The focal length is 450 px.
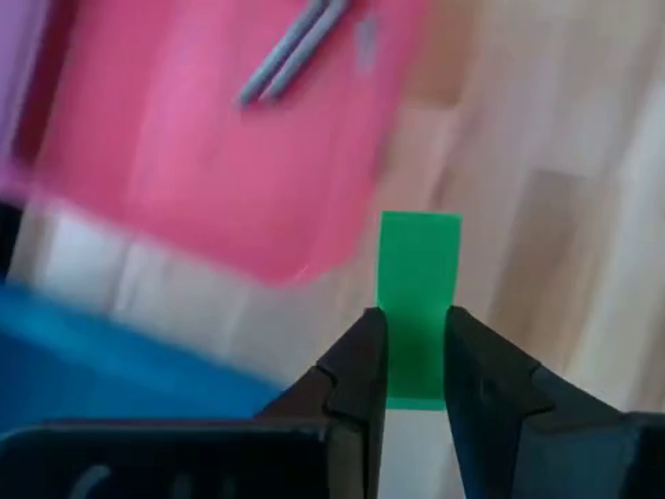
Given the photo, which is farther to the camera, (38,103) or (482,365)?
(38,103)

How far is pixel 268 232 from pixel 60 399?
0.610ft

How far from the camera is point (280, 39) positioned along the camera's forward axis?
0.880ft

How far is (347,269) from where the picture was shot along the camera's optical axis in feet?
0.810

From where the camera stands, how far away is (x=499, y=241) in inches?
8.60

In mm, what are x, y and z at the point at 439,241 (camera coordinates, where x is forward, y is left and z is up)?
(97, -24, 2)

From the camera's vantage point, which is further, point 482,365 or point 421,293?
point 421,293

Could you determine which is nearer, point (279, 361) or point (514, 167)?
point (514, 167)

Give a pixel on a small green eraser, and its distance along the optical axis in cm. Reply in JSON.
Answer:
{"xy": [419, 290], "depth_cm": 9.8}

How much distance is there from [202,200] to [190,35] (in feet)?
0.348

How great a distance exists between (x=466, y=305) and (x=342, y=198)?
3.47 inches

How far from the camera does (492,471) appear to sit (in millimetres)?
67

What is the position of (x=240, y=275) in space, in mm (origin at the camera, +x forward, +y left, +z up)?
(271, 53, -15)

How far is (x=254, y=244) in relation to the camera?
0.880ft

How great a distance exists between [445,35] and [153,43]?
0.189 metres

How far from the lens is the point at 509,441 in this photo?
0.199 feet

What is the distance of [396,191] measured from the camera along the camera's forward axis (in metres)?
0.239

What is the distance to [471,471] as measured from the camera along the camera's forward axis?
0.259 feet
